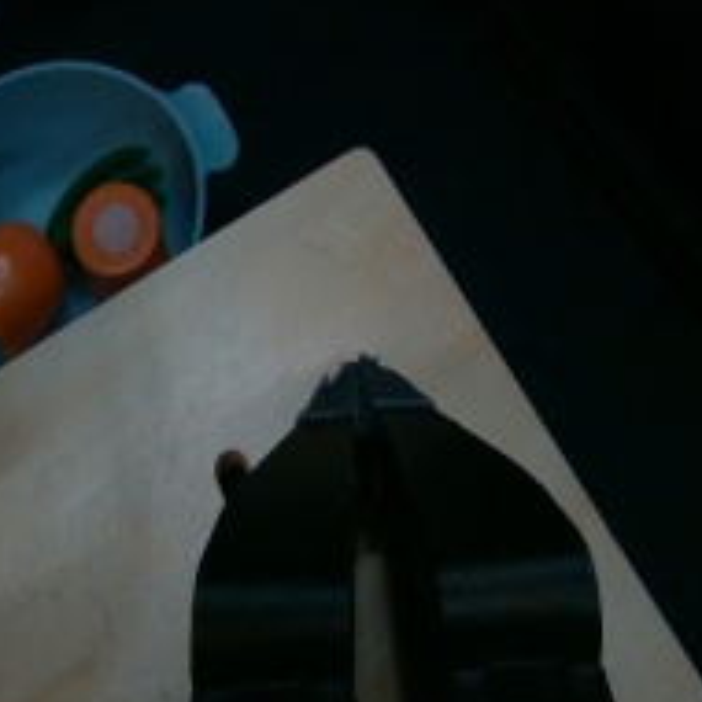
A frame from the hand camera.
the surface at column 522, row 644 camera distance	7 centimeters.
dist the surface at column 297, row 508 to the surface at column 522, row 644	3 centimeters.
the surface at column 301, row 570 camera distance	7 centimeters.
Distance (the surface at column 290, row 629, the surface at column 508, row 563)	3 centimeters.
